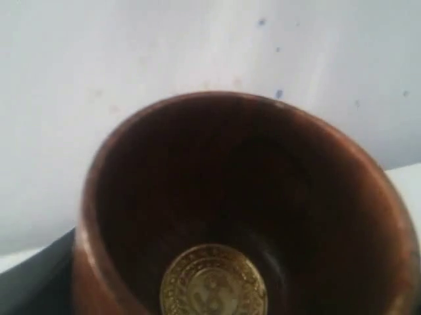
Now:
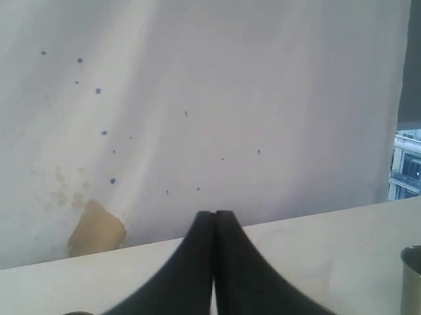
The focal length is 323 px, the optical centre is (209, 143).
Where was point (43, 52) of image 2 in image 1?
out of view
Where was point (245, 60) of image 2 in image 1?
out of view
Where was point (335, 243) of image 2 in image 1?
out of view
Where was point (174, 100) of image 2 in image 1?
out of view
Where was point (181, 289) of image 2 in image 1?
on the gripper
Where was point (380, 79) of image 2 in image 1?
out of view
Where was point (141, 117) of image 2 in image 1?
out of view
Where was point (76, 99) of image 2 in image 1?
out of view
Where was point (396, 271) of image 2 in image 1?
out of view
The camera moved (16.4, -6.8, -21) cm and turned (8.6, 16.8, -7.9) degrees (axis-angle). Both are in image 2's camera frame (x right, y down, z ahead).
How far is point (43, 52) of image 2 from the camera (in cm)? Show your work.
Match in image 1: out of view, so can't triangulate
Depth ≈ 58.0 cm
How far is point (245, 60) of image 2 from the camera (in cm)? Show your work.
Match in image 1: out of view, so can't triangulate
Depth ≈ 71.7 cm
